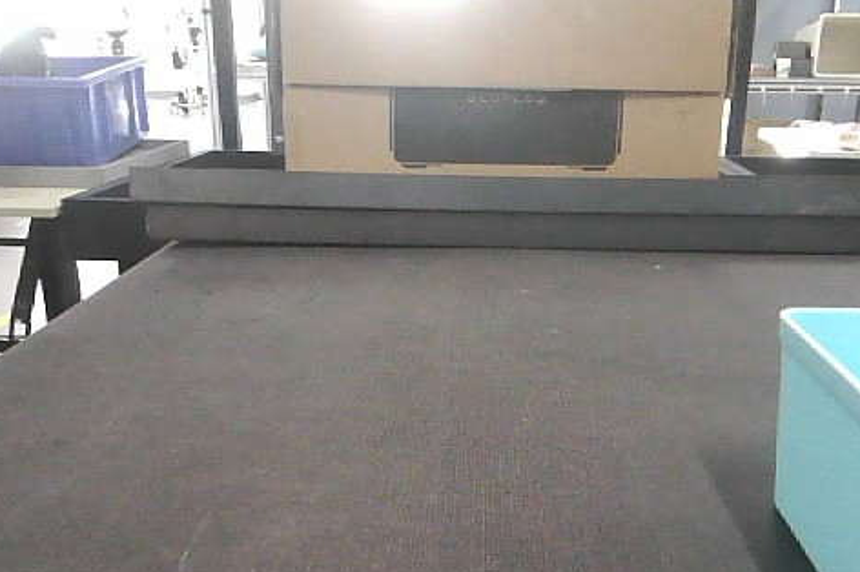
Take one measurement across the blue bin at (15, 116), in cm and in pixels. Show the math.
Real span: about 13.7 cm
Edge pixels: (15, 77), (15, 164)
Span in pixels = 164 - 77 = 87 px
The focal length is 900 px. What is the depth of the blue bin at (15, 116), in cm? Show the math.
Distance = focal length * real span / span in pixels = 900 * 13.7 / 87 = 141.7 cm
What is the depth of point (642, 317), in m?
0.75
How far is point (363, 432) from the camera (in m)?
0.54
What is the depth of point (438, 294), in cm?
80.7
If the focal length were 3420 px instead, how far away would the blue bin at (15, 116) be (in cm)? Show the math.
Distance = focal length * real span / span in pixels = 3420 * 13.7 / 87 = 538.6 cm
